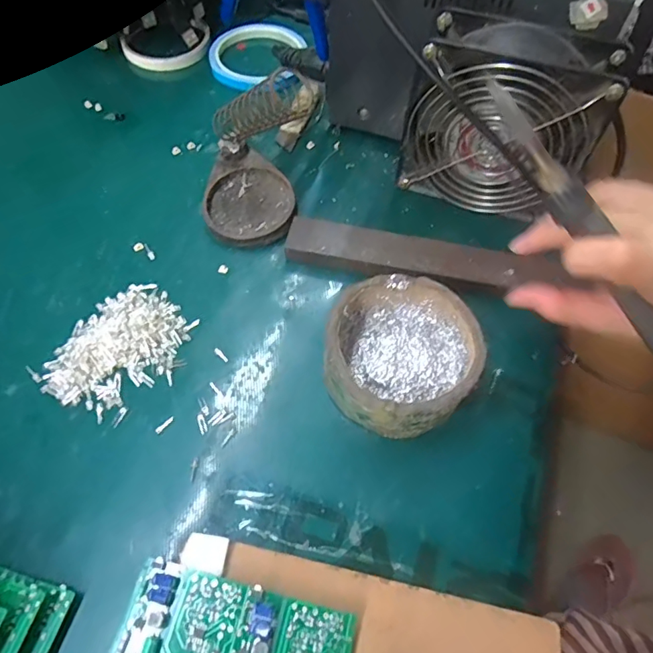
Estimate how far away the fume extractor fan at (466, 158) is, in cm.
32.7
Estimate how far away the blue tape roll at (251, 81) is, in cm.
45.7
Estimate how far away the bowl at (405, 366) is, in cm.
29.2
